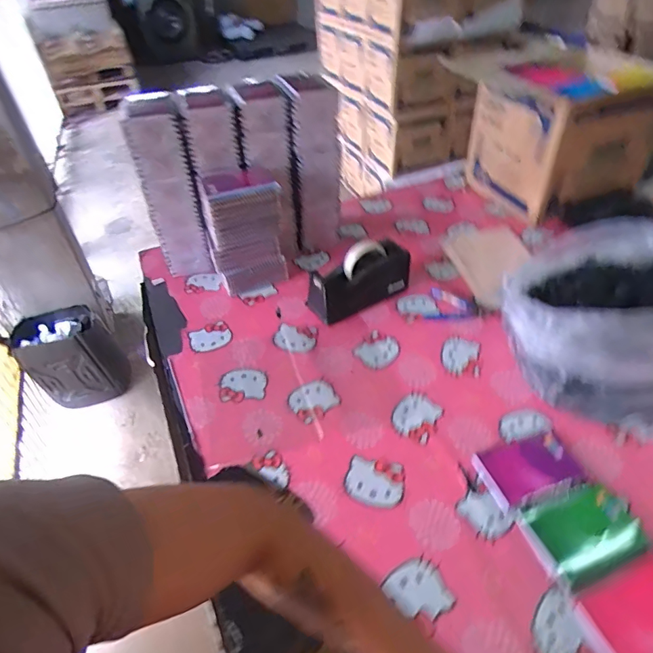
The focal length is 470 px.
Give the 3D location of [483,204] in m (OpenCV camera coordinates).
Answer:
(0.417, -0.323, 1.235)

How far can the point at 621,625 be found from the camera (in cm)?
50.9

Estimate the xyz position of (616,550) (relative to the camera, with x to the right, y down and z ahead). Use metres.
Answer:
(0.351, 0.271, 0.565)

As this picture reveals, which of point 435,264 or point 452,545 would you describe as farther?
point 435,264

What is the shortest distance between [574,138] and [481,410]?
66.1 centimetres

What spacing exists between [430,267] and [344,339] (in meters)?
0.29

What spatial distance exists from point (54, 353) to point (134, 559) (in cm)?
181.0

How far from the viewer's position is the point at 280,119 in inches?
35.82

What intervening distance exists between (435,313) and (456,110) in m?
2.00

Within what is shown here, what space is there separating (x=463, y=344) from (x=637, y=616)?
0.45m

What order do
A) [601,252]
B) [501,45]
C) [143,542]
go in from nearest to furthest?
[143,542] → [601,252] → [501,45]

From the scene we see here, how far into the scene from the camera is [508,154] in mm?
1148

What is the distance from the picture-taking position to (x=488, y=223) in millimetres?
1233

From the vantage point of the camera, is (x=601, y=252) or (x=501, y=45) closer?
(x=601, y=252)

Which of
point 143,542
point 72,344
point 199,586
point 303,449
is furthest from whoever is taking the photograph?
point 72,344

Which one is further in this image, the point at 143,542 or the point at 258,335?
the point at 258,335

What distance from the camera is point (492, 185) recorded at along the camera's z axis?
1.30 meters

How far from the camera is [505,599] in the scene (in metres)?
0.54

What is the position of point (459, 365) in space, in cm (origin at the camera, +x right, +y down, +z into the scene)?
(23.2, 6.8, 81.3)

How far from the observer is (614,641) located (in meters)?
0.50

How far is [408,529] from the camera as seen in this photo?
0.61m

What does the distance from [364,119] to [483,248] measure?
184.4cm

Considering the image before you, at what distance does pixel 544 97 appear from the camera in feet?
3.23
